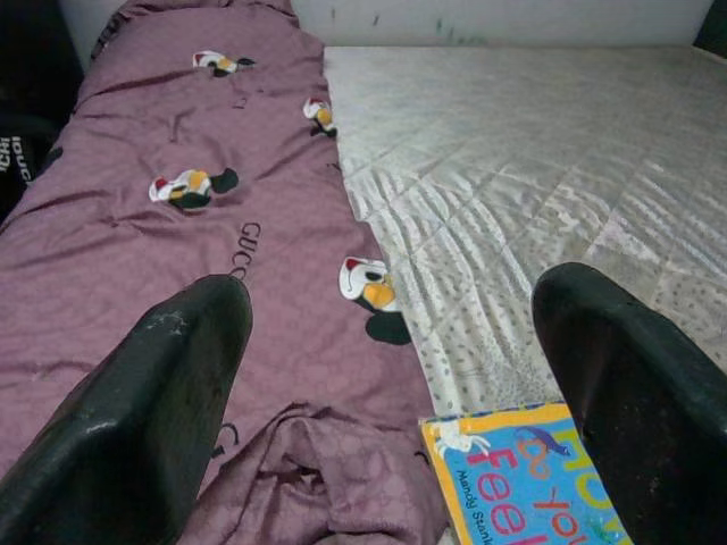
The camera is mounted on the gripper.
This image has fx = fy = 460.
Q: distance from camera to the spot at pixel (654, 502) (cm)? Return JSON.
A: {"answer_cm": 6.6}
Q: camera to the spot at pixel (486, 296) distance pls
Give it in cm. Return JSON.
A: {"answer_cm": 56.6}
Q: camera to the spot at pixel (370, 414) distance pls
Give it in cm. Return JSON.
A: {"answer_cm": 41.0}
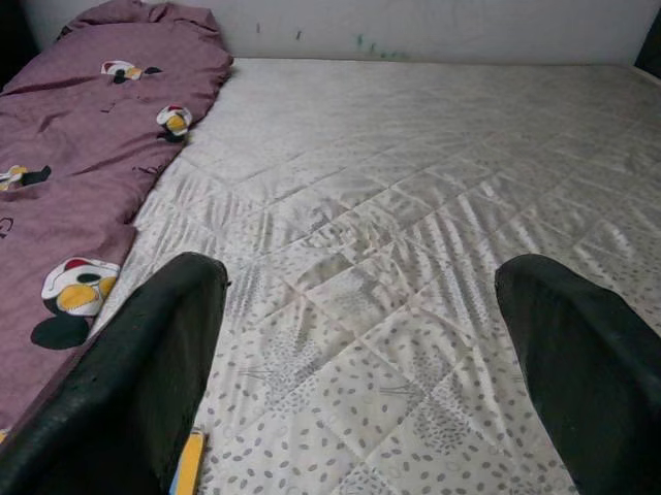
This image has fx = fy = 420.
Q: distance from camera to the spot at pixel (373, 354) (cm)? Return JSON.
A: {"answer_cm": 46.5}
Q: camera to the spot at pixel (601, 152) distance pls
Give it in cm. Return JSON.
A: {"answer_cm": 85.1}
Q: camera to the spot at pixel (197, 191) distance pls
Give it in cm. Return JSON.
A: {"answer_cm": 70.9}
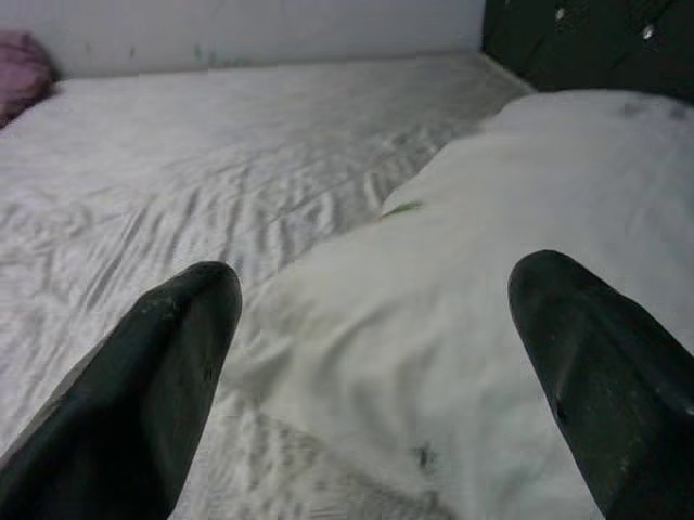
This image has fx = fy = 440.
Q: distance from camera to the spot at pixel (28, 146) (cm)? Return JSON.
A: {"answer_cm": 90.5}
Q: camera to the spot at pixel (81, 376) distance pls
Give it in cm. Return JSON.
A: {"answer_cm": 6.0}
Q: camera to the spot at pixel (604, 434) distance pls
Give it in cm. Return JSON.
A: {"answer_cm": 6.9}
